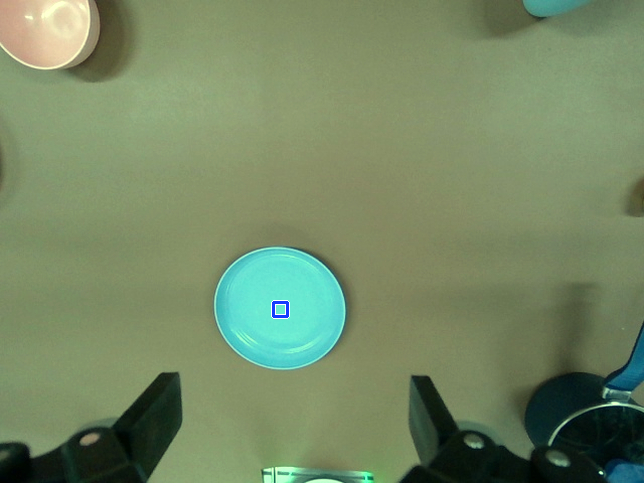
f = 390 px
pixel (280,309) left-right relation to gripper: left
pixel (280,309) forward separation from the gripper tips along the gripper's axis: 17.1 inches
